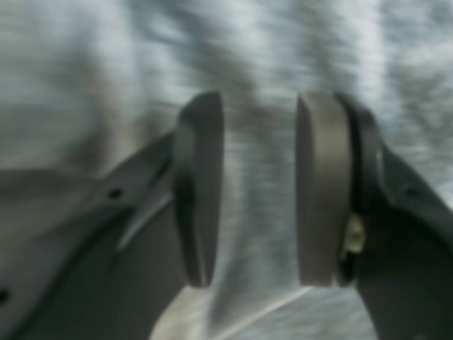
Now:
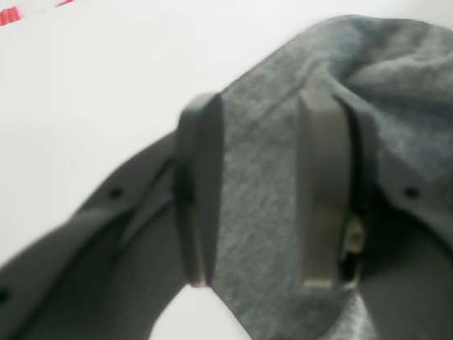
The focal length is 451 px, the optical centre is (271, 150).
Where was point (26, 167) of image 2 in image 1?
out of view
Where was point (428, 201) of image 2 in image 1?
on the gripper
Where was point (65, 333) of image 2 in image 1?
on the gripper
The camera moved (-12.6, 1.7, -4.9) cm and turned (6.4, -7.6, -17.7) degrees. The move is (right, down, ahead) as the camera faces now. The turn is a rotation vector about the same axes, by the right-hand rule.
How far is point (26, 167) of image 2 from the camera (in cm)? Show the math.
Match in image 1: out of view, so can't triangulate
Depth ≈ 26.2 cm
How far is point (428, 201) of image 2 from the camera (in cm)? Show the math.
Match in image 1: it moves with the camera, so can't triangulate
Depth ≈ 8.2 cm
